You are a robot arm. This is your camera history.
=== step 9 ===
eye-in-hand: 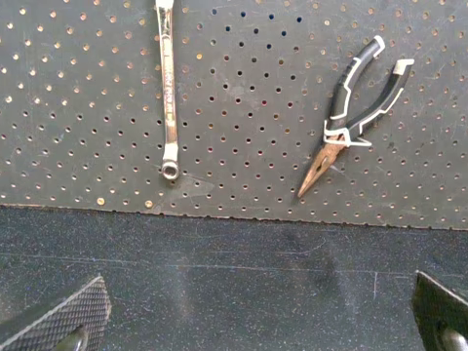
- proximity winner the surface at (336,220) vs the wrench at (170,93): The wrench at (170,93).
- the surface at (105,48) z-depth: 30.0 cm.
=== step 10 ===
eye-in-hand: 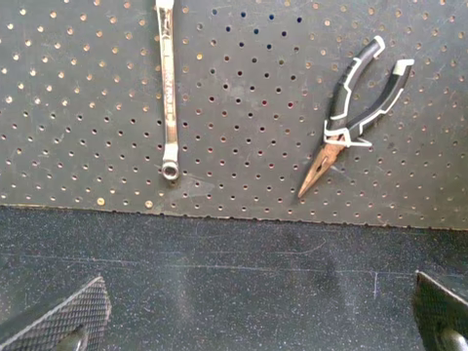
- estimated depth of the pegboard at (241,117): 32.0 cm.
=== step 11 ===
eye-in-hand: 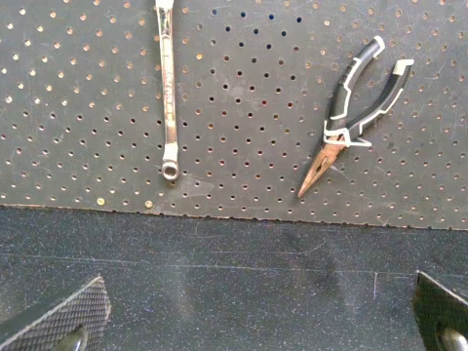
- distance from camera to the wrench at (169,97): 30.7 cm.
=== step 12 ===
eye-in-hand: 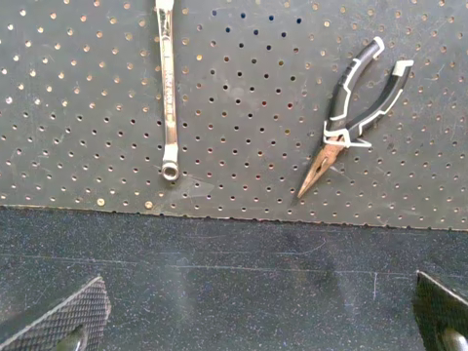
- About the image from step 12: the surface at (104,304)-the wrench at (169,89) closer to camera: The surface at (104,304).
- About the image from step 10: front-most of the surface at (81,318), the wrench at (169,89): The surface at (81,318).
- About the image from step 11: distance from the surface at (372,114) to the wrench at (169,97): 20.0 cm.
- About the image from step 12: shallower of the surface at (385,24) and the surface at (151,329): The surface at (151,329).
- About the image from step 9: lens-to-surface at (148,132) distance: 32.7 cm.
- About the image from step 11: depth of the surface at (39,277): 28.1 cm.
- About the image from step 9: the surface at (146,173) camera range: 34.4 cm.
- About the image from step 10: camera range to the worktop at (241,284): 28.3 cm.
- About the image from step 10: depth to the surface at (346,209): 35.4 cm.
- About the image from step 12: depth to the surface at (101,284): 10.1 cm.
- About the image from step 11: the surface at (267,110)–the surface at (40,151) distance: 23.8 cm.
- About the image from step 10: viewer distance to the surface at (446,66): 29.6 cm.
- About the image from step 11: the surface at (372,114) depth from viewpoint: 30.7 cm.
